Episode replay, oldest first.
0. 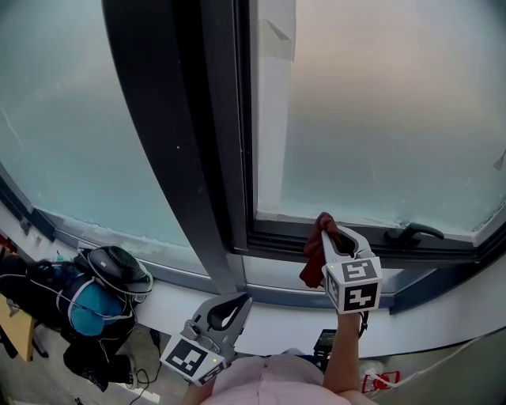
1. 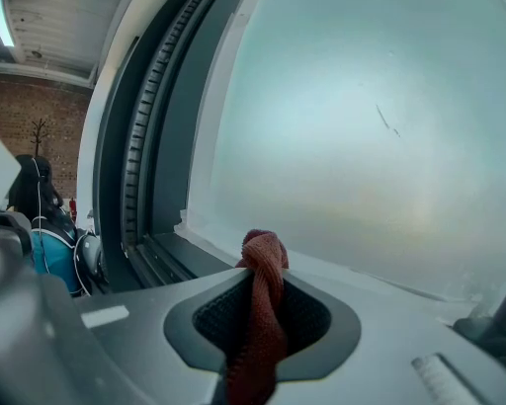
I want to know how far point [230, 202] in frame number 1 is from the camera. around 7 inches
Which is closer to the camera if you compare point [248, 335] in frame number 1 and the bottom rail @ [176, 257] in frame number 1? point [248, 335] in frame number 1
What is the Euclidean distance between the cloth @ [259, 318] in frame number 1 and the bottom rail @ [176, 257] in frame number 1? around 4 inches
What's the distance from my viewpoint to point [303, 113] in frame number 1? around 5 inches
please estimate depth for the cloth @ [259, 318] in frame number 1 around 3 inches
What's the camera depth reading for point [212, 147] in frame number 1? around 7 inches
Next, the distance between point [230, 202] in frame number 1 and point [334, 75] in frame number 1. around 7 inches
